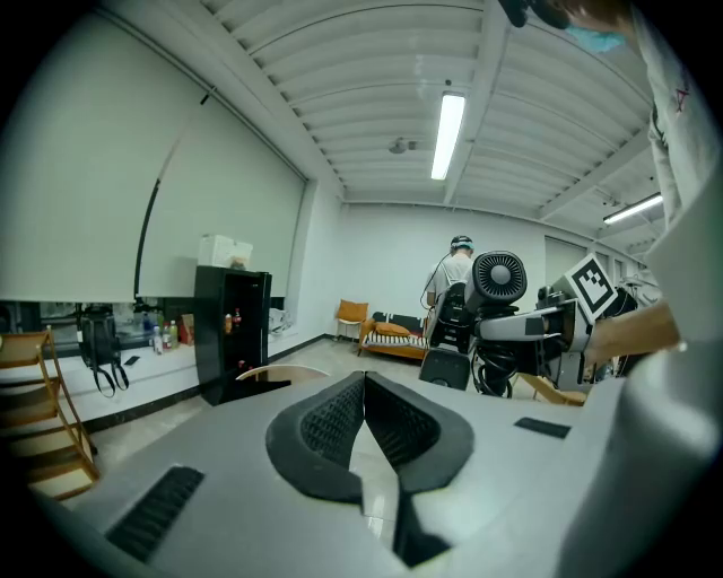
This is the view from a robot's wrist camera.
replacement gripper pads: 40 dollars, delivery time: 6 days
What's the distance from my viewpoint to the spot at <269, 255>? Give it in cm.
It's roughly 191 centimetres from the lens.
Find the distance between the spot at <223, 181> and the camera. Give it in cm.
Close to 115 centimetres.
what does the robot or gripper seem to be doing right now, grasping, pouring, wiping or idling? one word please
idling
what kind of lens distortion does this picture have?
wide fisheye look with dark corners
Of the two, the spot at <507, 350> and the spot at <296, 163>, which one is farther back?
Looks like the spot at <296, 163>.
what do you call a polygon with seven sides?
a heptagon
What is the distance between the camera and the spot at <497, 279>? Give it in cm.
That's 19 centimetres.
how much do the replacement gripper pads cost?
40 dollars
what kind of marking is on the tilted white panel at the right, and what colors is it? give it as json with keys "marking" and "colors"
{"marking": "square fiducial-style tag", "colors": ["black", "white"]}
